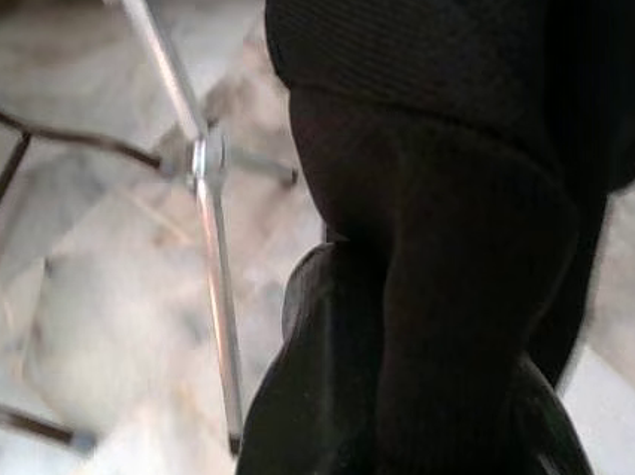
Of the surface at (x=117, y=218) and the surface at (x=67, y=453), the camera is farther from the surface at (x=117, y=218).
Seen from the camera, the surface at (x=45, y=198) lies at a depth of forty inches.
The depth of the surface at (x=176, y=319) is thirty-four inches.
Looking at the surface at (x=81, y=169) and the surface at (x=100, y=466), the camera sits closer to the surface at (x=100, y=466).
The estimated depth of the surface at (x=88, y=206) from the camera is forty inches.
